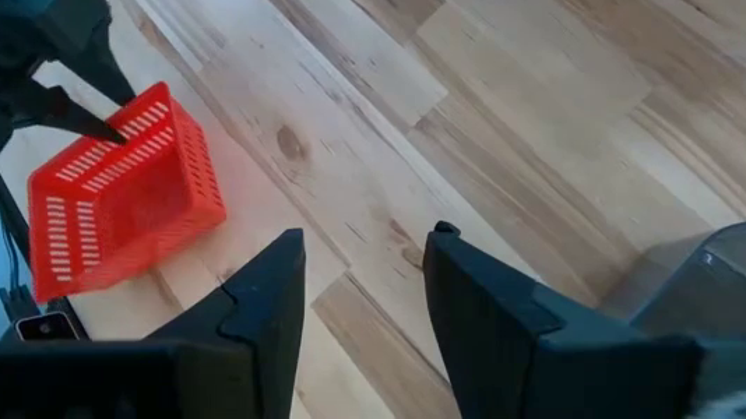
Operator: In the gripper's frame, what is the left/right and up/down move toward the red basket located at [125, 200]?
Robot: 0.184 m left, then 0.107 m down
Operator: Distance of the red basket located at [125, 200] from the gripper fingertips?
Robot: 0.337 m
